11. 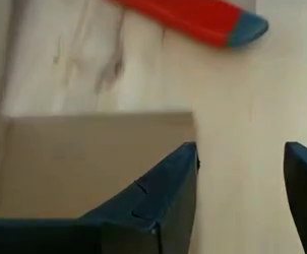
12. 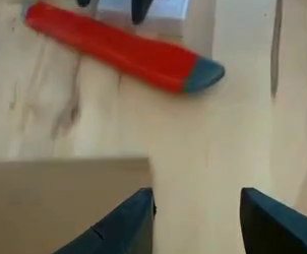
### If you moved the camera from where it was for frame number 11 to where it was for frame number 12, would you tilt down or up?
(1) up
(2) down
(1) up

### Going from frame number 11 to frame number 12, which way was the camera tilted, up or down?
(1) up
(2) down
(1) up

